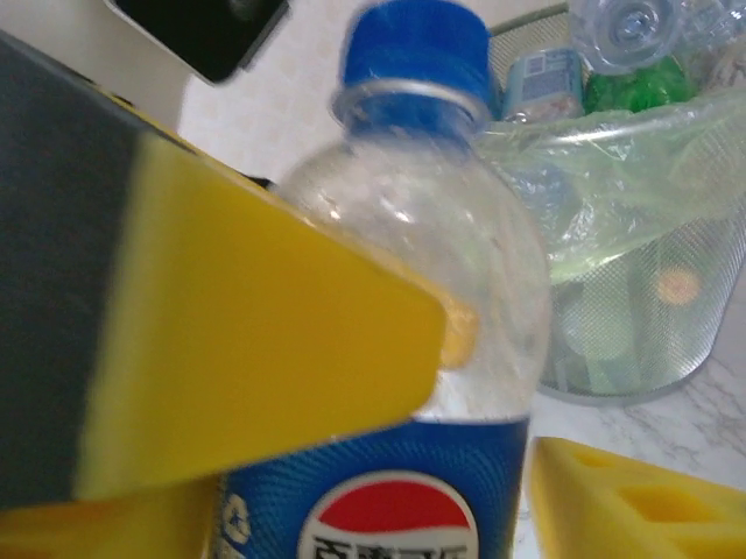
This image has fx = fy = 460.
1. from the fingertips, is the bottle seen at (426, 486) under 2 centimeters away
No
